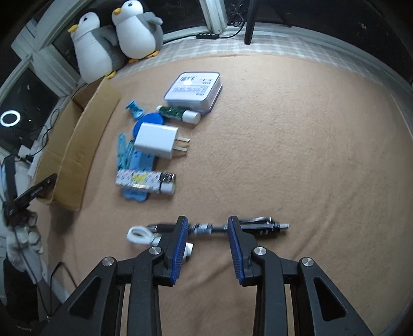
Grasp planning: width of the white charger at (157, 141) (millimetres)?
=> 39 mm
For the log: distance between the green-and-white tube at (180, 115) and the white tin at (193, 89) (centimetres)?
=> 4.2 cm
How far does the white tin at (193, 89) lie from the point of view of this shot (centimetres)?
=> 19.2 cm
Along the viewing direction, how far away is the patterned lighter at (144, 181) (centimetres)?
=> 17.1 cm
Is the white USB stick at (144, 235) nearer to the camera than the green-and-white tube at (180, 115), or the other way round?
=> the white USB stick
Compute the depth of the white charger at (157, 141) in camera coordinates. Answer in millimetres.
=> 171 mm
